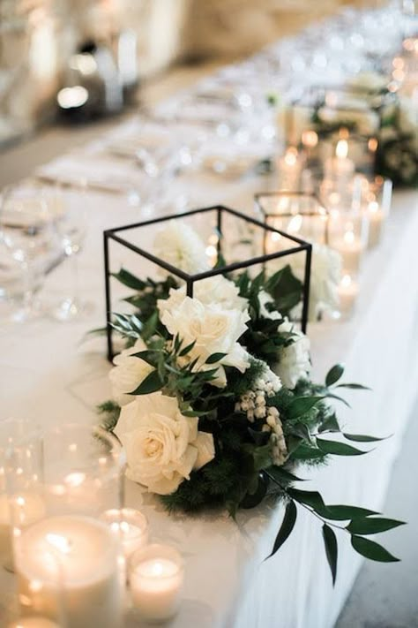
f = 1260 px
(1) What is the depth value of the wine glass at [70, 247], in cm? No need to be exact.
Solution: 191 cm.
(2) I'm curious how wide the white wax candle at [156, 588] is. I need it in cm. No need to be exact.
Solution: 5 cm.
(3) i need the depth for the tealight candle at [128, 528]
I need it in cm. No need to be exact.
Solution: 132 cm.
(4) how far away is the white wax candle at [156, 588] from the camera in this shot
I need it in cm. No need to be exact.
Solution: 126 cm.
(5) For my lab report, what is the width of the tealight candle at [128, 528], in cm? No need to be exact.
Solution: 5 cm.
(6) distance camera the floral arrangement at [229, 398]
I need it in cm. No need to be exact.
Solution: 143 cm.
